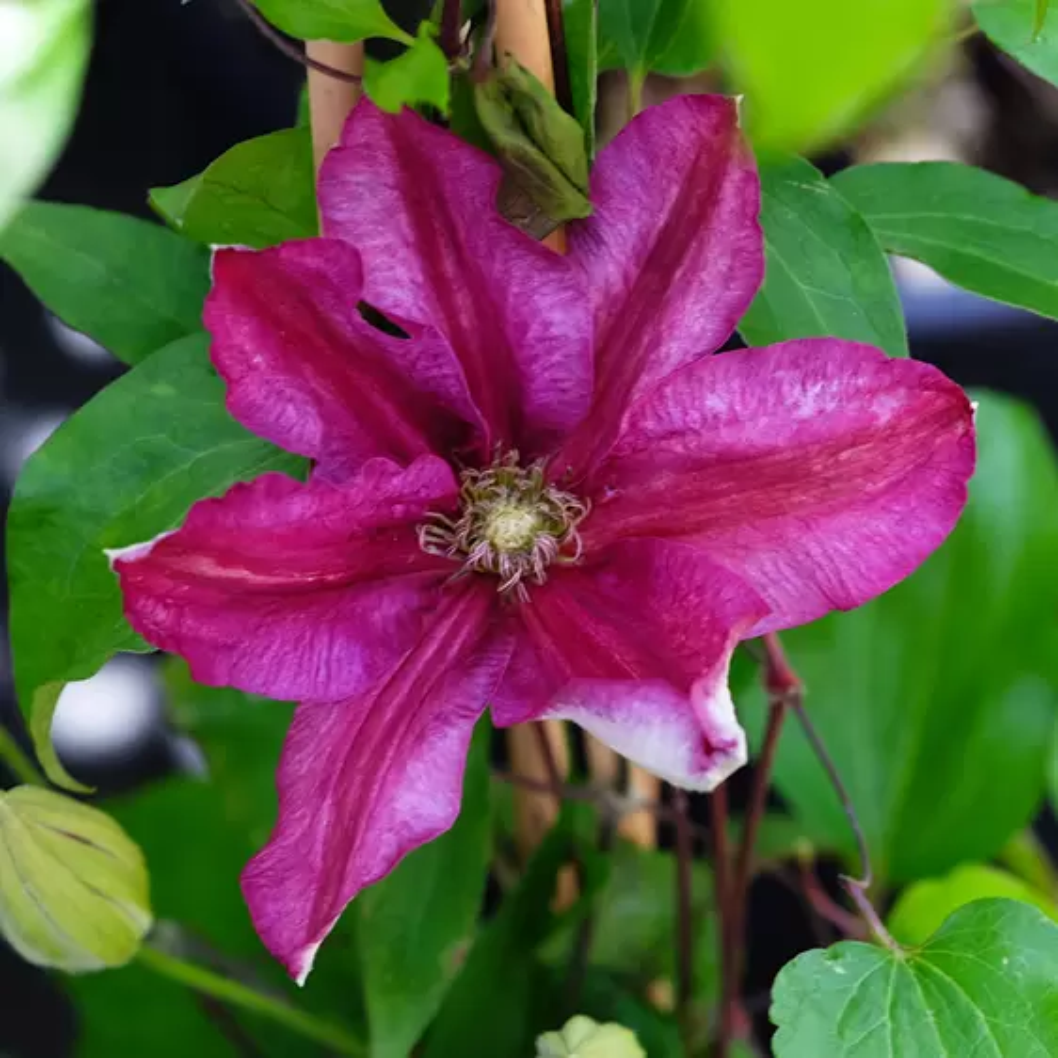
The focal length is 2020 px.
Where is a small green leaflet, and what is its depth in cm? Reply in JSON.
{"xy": [819, 266], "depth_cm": 34.1}
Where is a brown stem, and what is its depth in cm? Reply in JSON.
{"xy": [853, 823], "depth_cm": 39.2}
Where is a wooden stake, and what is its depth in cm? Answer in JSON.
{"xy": [332, 93], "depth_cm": 32.3}
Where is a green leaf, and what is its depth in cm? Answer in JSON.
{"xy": [113, 509], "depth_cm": 33.9}
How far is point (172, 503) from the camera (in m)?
0.341
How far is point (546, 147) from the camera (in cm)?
30.3
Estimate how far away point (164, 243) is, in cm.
39.4
